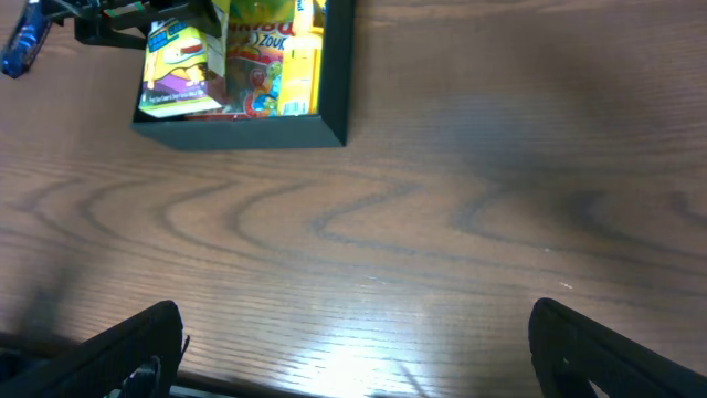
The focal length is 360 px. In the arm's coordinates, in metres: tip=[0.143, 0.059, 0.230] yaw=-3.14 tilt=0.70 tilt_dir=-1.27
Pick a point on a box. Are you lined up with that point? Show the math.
Box: at (307, 131)
Where the gripper would land, going straight down: (415, 296)
Gap right in the image ≈ -0.093 m
Gap up in the image ≈ 0.151 m
Image right, in the arm's axes = (cos(yaw), sin(yaw)) = (cos(-3.14), sin(-3.14)) = (-1.000, -0.002)
Image up, in the arm's axes = (-sin(yaw), cos(yaw)) = (0.002, -1.000)
Move = gap right · image right + gap up · image up = -0.093 · (-1.000, -0.002) + 0.151 · (0.002, -1.000) = (0.093, -0.151) m
Target = tip + move = (0.143, 0.059) + (0.093, -0.151) = (0.236, -0.092) m
Length of the move = √(0.093² + (-0.151)²) = 0.177 m
Lined up (within 0.02 m)? 0.177 ≥ 0.02, so no
